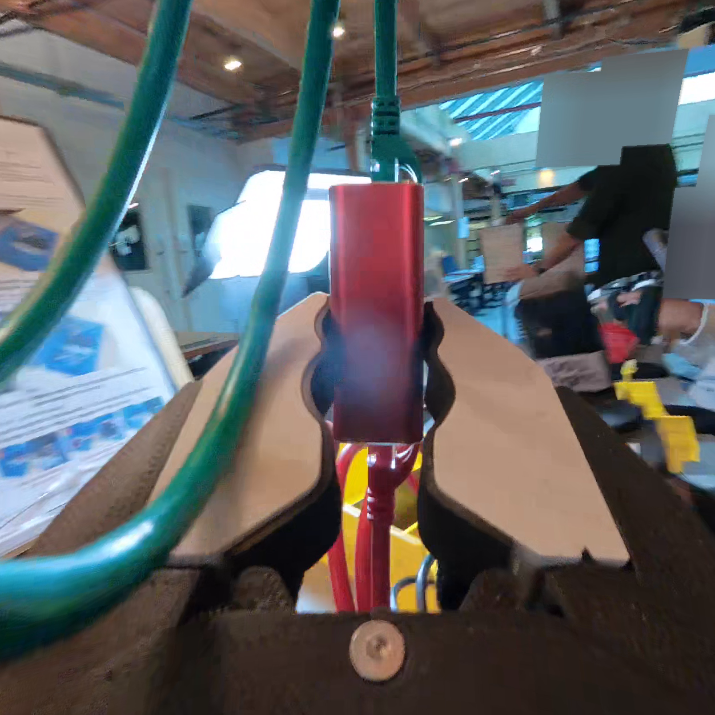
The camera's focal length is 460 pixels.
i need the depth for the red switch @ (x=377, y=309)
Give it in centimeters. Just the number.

11

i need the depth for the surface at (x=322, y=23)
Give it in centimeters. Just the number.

10

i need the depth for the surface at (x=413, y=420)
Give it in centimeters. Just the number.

12

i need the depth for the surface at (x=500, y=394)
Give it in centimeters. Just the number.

9

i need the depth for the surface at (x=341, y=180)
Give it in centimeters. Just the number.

68

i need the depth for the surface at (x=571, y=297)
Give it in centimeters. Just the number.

25

